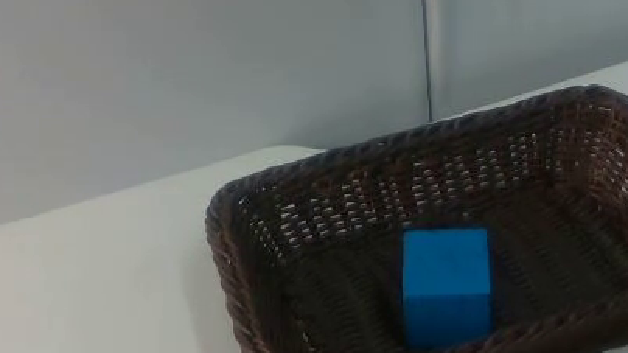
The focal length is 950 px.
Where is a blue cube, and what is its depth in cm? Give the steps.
Pixel: (446, 288)
Endpoints: (401, 289), (491, 289)
Apparent size = 491 − 401 = 90 px
True size ≈ 5.0 cm
Distance from the camera = focal length × true size / apparent size = 950 × 5.0 / 90 = 52.8 cm
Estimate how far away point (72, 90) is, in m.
0.640
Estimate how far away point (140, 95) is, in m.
0.662
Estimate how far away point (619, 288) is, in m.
0.592
